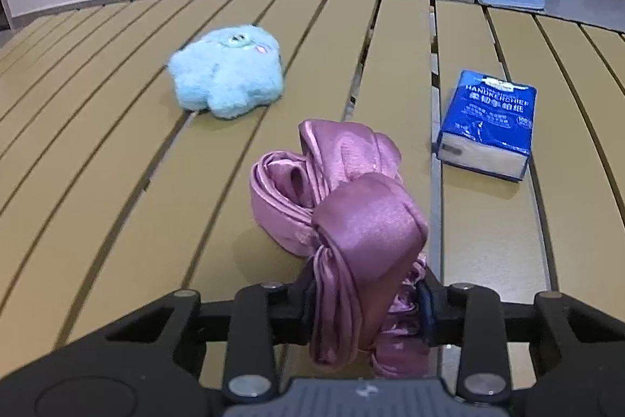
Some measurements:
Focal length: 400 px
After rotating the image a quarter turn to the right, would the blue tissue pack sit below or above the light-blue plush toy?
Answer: below
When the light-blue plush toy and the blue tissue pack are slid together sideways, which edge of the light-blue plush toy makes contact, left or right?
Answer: right
